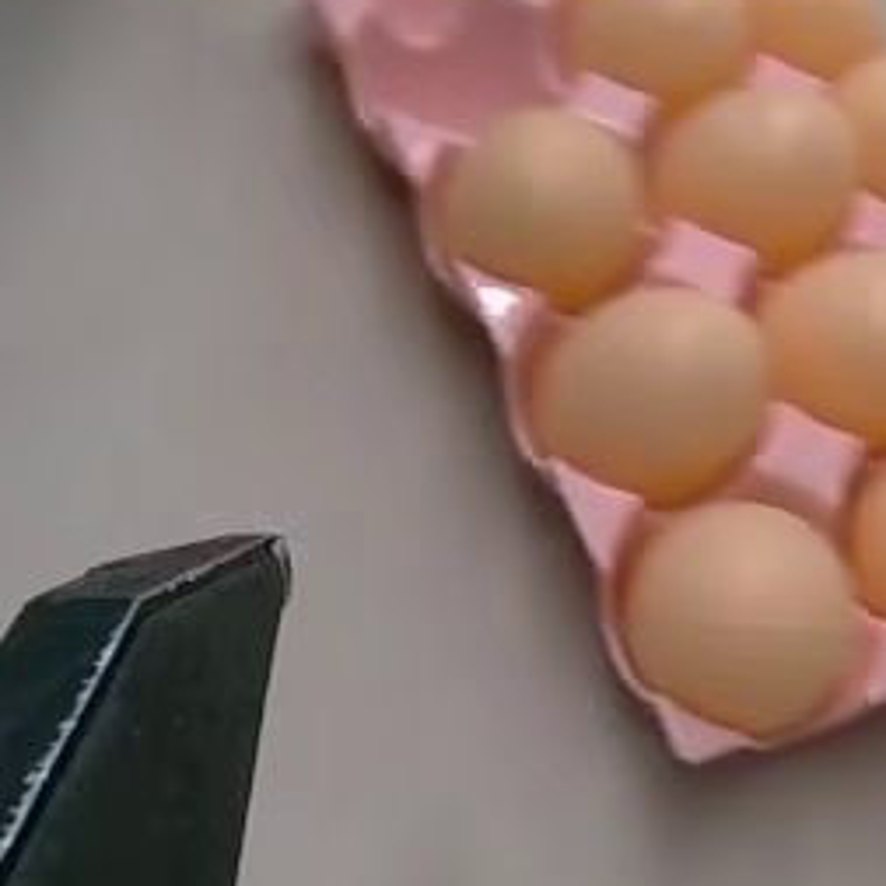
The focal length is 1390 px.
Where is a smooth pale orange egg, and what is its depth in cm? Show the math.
Pixel: (765, 169)
Edges: (676, 124), (849, 208)
Span in the image = sqrt((849 - 676)^2 + (208 - 124)^2) = 192 px
Physical span ≈ 4.0 cm
Depth = focal length * physical span / span in the image = 1390 * 4.0 / 192 = 29.0 cm
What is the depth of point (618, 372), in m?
0.240
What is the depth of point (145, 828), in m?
0.073
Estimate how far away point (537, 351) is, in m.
0.253
